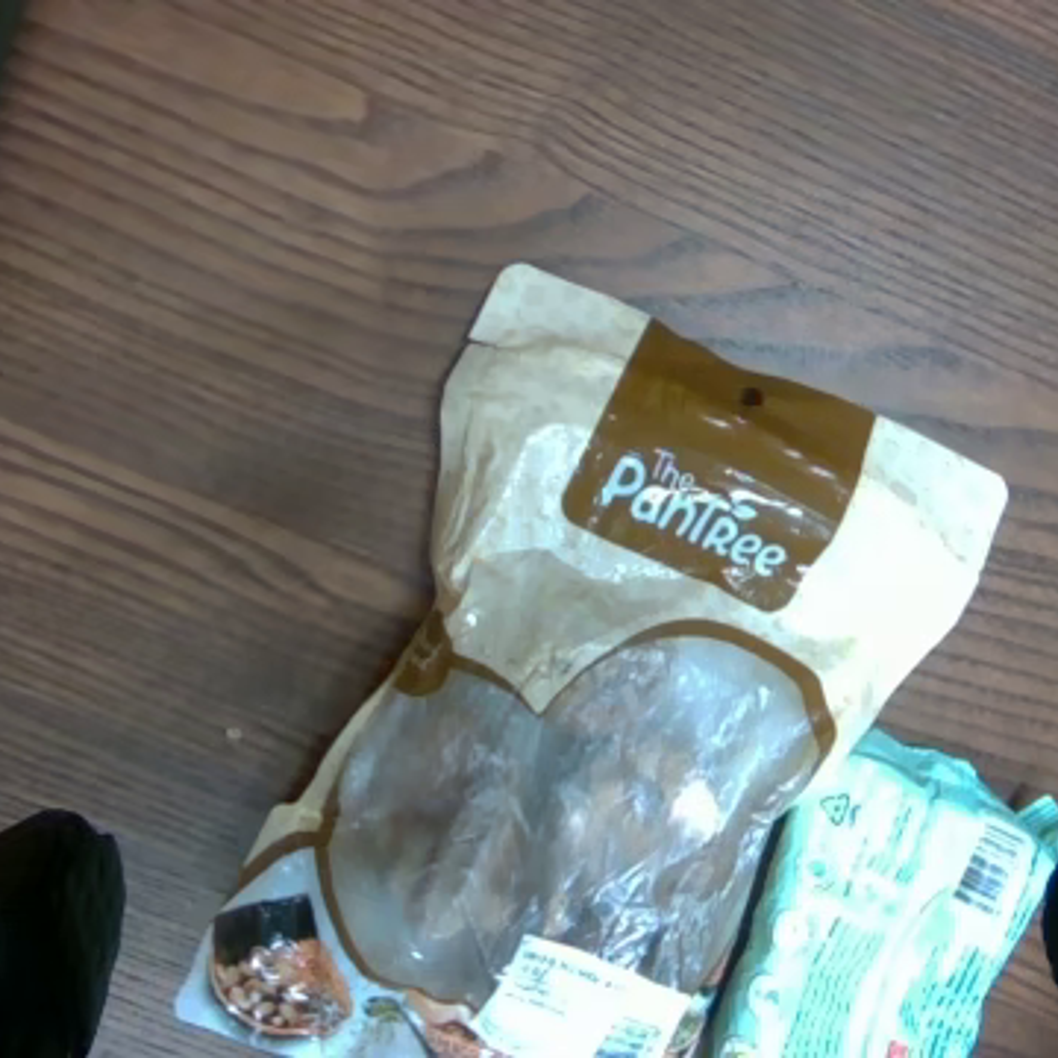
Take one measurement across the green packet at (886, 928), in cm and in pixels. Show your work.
True span ≈ 7.1 cm
Endpoints: (768, 881), (997, 972)
Apparent span = √((997 - 768)² + (972 - 881)²) = 246 px
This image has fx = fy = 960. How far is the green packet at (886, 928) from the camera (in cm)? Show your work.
Depth = focal length · true span / apparent span = 960 · 7.1 / 246 = 27.7 cm
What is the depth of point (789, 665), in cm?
25.8
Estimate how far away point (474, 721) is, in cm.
23.9
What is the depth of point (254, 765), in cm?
27.5
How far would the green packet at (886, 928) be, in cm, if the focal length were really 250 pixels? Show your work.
Depth = focal length · true span / apparent span = 250 · 7.1 / 246 = 7.2 cm
